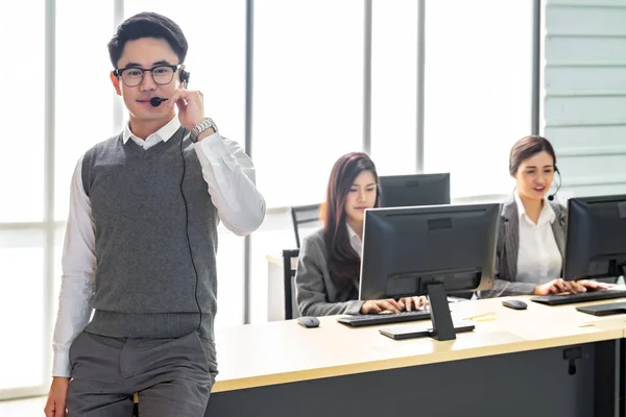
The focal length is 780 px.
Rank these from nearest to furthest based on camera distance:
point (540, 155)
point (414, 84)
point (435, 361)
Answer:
point (435, 361), point (540, 155), point (414, 84)

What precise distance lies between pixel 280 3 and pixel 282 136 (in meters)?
0.81

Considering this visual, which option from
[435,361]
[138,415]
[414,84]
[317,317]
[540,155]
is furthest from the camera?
[414,84]

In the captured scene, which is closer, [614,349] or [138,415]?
[138,415]

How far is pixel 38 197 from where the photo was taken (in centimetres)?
428

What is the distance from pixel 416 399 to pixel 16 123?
108 inches

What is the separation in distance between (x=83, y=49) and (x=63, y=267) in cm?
257

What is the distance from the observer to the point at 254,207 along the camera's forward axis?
194 cm

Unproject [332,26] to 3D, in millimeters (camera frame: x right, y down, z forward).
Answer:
(124, -1165, 4996)

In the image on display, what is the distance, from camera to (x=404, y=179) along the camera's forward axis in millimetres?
3586

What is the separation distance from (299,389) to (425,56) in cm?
343

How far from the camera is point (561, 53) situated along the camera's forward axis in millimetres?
5695

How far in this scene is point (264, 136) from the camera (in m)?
4.85

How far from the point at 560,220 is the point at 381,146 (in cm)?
178

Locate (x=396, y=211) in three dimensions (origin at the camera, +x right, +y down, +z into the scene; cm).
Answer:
(28, 1, 260)

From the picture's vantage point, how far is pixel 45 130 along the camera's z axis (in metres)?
4.25

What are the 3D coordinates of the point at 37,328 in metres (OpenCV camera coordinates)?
(-1.54, 0.67, 4.36)

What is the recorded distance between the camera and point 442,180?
3.68 meters

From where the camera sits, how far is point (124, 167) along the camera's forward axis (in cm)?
198

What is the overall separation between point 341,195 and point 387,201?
1.42ft

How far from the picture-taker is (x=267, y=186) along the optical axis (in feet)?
16.0

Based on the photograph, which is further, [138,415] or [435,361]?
[435,361]

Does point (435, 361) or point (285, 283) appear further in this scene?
point (285, 283)
